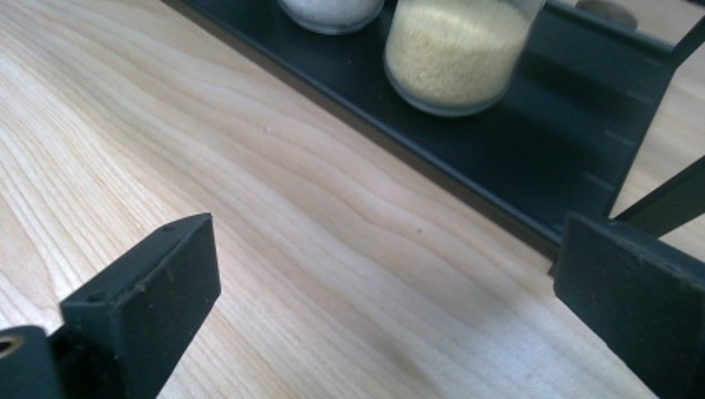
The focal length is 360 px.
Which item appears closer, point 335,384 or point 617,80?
point 335,384

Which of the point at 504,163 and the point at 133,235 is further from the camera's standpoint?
the point at 504,163

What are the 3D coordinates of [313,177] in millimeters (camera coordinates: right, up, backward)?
(-18, 11, -168)

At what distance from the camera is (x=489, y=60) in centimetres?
15.7

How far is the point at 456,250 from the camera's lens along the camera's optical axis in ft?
0.506

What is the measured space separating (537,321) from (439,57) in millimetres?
118

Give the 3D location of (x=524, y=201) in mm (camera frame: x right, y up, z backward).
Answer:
(78, -1, -163)

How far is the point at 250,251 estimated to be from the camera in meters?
0.143

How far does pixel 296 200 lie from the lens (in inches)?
6.31

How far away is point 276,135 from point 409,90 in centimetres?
7.0

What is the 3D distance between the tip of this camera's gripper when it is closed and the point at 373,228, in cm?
4.4

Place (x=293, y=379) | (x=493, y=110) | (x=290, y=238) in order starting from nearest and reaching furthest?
(x=293, y=379), (x=290, y=238), (x=493, y=110)

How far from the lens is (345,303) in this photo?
0.136m

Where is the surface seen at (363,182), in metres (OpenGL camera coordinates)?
(0.005, 0.008, -0.169)

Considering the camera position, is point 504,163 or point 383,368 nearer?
point 383,368

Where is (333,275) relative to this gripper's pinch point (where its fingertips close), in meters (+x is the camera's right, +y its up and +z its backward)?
(-0.016, -0.023, -0.029)

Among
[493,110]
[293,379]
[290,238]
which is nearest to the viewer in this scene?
[293,379]

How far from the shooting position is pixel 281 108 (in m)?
0.191

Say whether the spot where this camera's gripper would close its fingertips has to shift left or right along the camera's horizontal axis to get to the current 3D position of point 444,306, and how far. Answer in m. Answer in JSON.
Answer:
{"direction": "right", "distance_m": 0.027}

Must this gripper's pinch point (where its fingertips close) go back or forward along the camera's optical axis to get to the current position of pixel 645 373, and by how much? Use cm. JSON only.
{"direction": "back", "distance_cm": 4.6}

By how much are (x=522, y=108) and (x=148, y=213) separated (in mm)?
194

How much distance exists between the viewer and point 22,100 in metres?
0.177

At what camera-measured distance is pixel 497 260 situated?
15.4 centimetres

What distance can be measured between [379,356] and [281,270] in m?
0.048

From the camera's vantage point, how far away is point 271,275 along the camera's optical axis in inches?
5.44

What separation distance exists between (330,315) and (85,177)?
0.122 m

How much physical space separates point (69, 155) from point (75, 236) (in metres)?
0.045
